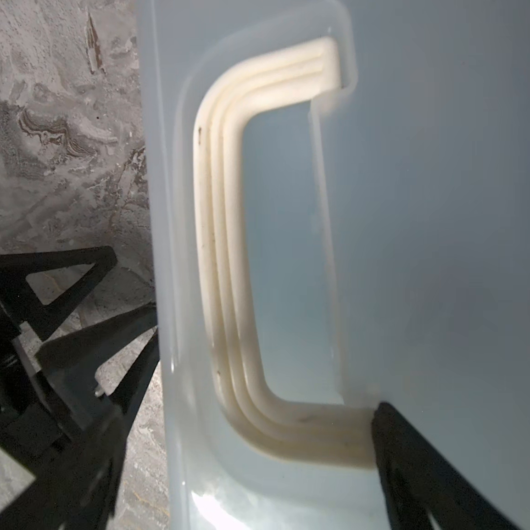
> Depth of the white handle at [227, 265] from the viewer? (Unit: centimeters)
10.2 cm
> how far sideways is the white handle at [227, 265] from the tool tip
(Unit: centimeters)
left 0.9 cm
> How big a vertical shift, in the end effector's frame, aims the gripper at the white handle at [227, 265]? (Unit: centimeters)
up 3.8 cm
